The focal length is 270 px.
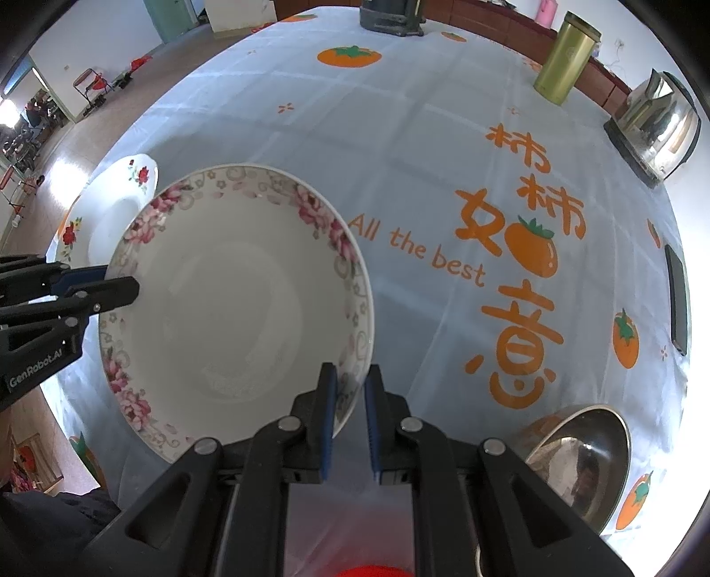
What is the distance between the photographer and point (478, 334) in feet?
0.54

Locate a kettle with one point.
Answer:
(656, 129)

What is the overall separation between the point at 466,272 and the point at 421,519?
6.49 inches

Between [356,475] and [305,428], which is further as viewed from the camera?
[356,475]

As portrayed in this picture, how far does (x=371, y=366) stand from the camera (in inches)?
4.49

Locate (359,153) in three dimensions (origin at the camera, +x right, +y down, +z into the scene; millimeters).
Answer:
(11, -128, 207)

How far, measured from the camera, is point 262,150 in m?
0.21

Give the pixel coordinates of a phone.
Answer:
(676, 297)

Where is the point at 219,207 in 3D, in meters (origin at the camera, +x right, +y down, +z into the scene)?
(-0.078, -0.059, 0.146)

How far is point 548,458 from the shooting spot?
12.7 centimetres

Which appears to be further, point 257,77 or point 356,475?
point 257,77

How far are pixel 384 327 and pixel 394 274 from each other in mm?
36

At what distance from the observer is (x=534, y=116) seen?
232 millimetres

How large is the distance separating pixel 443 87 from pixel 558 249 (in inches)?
9.28

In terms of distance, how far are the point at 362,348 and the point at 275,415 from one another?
66 mm

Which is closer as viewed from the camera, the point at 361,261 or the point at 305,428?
the point at 305,428

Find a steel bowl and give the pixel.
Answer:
[577,457]

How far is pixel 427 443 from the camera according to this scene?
0.218 ft

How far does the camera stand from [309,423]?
0.259ft

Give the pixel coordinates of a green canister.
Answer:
[564,58]

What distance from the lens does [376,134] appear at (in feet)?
0.70
